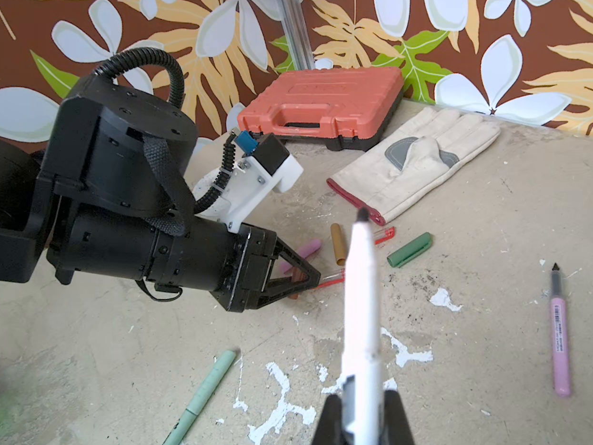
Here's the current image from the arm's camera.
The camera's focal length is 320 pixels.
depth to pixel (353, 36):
0.667 metres
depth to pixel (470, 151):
0.419 metres
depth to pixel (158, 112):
0.231 metres
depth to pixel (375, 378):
0.072 metres
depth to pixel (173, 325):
0.398 metres
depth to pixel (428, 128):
0.483 metres
